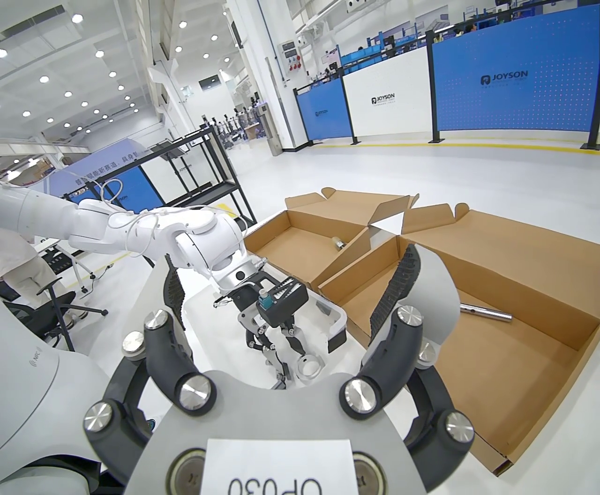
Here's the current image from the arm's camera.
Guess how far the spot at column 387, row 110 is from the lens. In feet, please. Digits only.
10.2

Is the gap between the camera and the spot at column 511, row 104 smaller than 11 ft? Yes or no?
yes

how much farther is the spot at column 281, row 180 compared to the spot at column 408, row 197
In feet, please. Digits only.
9.3

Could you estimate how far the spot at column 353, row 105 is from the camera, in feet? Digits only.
11.4

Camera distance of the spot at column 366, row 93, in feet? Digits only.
10.5

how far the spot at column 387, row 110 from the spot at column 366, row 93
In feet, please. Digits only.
1.4

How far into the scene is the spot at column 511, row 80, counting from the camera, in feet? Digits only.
6.3

